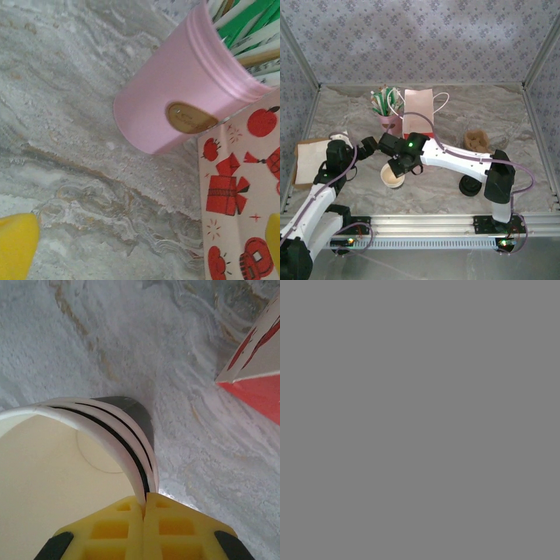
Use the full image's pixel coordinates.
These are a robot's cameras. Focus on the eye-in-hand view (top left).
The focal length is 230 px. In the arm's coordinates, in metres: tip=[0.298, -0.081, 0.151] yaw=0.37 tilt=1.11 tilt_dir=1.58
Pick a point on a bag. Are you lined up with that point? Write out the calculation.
Bag: pixel (262, 186)
Where the gripper would land if it went straight down: (58, 252)
Error right in the image ~ 0.172 m
Error up in the image ~ 0.064 m
Image right, in the arm's axes = (cos(yaw), sin(yaw)) = (cos(0.37), sin(0.37)) = (0.932, 0.362)
Image up, in the arm's axes = (-sin(yaw), cos(yaw)) = (-0.362, 0.932)
Move = error right * image right + error up * image up = 0.172 * (0.932, 0.362) + 0.064 * (-0.362, 0.932) = (0.137, 0.122) m
Target = tip + move = (0.298, -0.081) + (0.137, 0.122) = (0.435, 0.041) m
Distance to move = sqrt(0.137**2 + 0.122**2) = 0.183 m
Lined up (within 0.02 m)? 0.183 >= 0.02, so no
